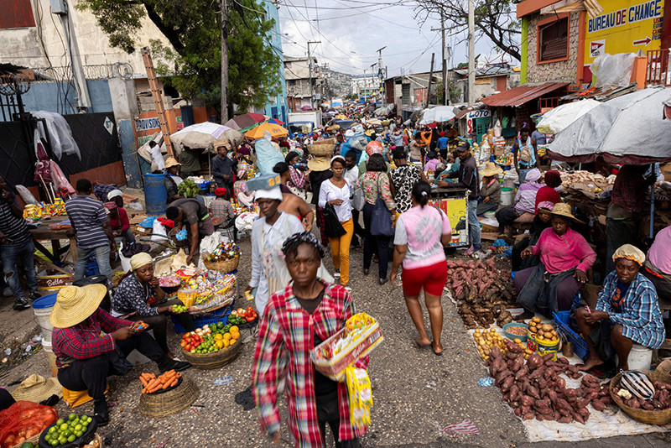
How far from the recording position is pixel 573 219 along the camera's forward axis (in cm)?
517

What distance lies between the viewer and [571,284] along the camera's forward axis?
16.6 feet

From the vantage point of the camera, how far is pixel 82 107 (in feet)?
46.0

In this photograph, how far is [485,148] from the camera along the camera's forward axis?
56.1 feet

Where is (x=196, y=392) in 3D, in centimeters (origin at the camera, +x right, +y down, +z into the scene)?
(-143, 173, 448)

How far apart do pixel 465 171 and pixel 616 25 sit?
9047 mm

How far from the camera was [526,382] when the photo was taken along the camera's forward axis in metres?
4.14

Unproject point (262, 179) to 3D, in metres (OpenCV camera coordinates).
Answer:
(-0.68, -0.41, 4.03)

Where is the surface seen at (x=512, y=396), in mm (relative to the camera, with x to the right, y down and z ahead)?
(1646, 1607, 4055)

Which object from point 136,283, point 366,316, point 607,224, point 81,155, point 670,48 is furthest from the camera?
point 81,155

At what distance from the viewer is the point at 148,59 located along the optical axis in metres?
12.6

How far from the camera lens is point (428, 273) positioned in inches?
180

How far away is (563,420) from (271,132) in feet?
46.8

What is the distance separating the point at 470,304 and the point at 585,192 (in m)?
2.94

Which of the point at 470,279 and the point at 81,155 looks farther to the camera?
the point at 81,155

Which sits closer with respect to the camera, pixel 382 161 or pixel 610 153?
pixel 610 153

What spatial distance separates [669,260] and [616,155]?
4.06 ft

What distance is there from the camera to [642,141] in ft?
15.3

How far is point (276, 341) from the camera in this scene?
2.52m

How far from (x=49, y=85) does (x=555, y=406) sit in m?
19.0

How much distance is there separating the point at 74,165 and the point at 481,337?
1134 cm

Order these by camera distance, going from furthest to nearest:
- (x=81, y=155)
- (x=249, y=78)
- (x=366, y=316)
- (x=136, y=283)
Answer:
(x=249, y=78)
(x=81, y=155)
(x=136, y=283)
(x=366, y=316)
